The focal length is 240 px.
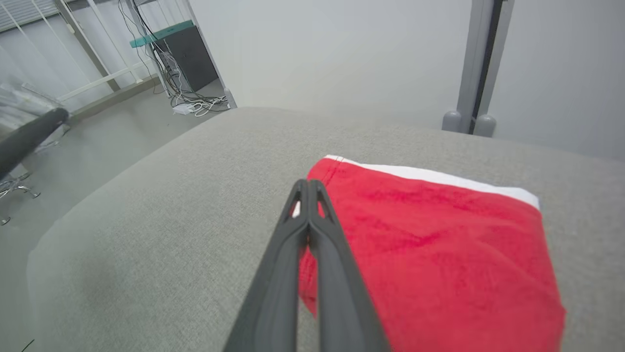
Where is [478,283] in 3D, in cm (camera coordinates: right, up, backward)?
(8.6, -5.7, -12.1)

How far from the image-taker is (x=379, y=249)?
0.14 meters

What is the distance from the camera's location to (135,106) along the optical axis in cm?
227.6

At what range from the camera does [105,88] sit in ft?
7.49

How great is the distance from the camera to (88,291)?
24.8 centimetres

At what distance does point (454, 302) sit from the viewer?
11.7 centimetres

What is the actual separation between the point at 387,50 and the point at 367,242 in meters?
0.58

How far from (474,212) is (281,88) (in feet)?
2.87

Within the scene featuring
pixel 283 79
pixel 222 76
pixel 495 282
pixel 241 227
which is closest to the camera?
pixel 495 282

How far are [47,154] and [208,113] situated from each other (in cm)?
141.0

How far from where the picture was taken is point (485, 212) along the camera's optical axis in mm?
156

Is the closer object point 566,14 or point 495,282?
point 495,282

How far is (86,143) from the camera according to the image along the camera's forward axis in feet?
6.59

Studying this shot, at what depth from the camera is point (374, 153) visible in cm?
31.2

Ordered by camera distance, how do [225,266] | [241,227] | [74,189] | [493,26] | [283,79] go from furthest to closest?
[74,189] → [283,79] → [493,26] → [241,227] → [225,266]

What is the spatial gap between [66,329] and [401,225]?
333 mm

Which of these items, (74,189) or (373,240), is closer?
(373,240)

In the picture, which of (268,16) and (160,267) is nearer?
(160,267)

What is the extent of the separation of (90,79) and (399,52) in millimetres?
2866

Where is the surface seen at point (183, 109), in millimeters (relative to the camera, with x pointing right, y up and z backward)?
(-935, 469, -1747)

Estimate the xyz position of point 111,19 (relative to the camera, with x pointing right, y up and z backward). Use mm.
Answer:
(-1860, 1437, -2135)

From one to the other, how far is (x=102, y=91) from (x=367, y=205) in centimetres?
307.1

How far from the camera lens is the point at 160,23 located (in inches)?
92.80
